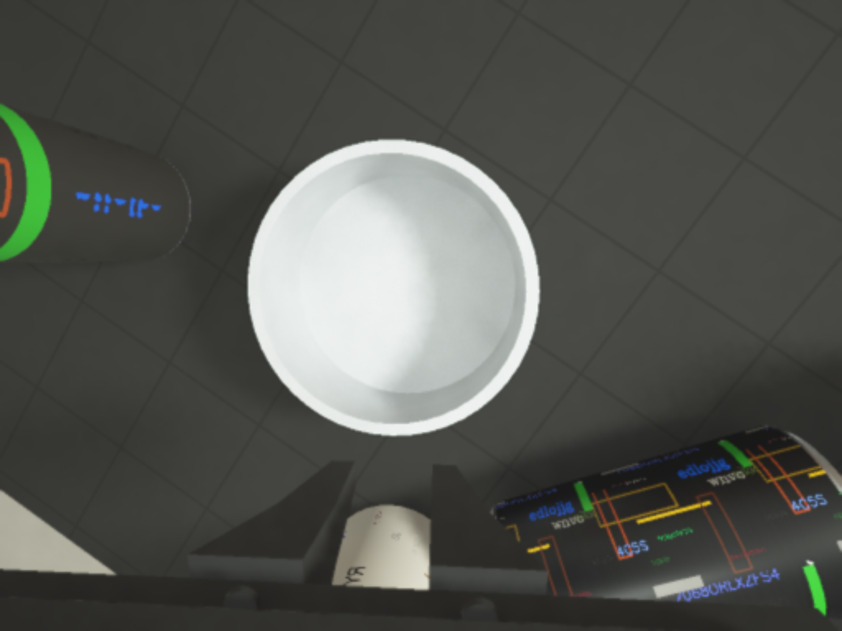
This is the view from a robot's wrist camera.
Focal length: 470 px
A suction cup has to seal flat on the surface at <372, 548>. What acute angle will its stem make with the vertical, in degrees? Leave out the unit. 90
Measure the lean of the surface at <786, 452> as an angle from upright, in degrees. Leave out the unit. 20
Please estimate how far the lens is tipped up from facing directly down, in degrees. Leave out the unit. 10
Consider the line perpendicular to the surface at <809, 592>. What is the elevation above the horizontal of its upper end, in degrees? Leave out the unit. 84
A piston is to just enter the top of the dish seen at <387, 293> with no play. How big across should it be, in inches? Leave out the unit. 4
